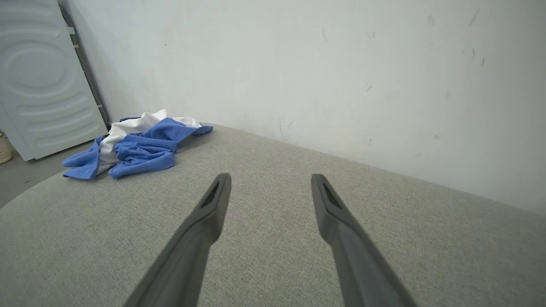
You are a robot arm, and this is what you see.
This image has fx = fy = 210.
* **real distance the spot at pixel (160, 66) to the spot at pixel (439, 54):** 92.1 cm
* **depth to the spot at pixel (227, 243):** 24.1 cm
* **distance between the spot at pixel (265, 76) and the spot at pixel (227, 243):** 48.1 cm
* **straight-line distance the spot at pixel (332, 109) to the spot at pixel (231, 208):** 36.9 cm
* **the spot at pixel (332, 109) z-depth:** 53.1 cm
* **farther from camera (the spot at pixel (126, 187) vs the spot at pixel (160, 66)):** The spot at pixel (160, 66)
* **sensor-to-spot at pixel (265, 76) distance:** 59.9 cm
* **the spot at pixel (231, 208) camera range:** 28.7 cm
